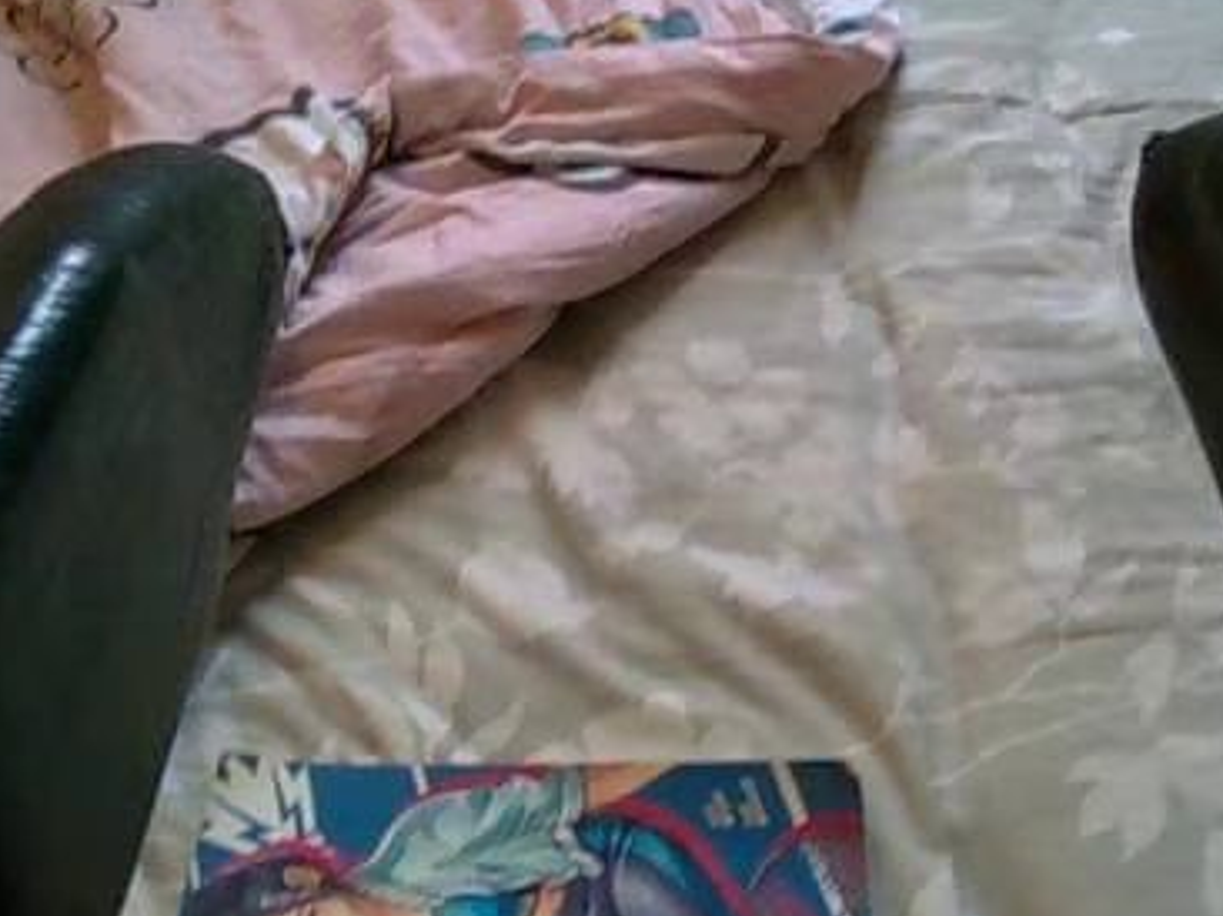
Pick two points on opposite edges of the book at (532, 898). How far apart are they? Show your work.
Physical size ~ 15.2 cm
Endpoints: (183, 894), (871, 902)
Size in pixels = sqrt((871 - 183)**2 + (902 - 894)**2) = 688 px
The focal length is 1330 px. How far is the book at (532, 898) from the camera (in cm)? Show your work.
Depth = focal length * physical size / size in pixels = 1330 * 15.2 / 688 = 29.4 cm
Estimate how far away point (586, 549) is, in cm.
37.4
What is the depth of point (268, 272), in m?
0.099
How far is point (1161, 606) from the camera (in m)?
0.371
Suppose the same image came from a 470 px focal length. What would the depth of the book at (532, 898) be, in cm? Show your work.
Depth = focal length * physical size / size in pixels = 470 * 15.2 / 688 = 10.4 cm
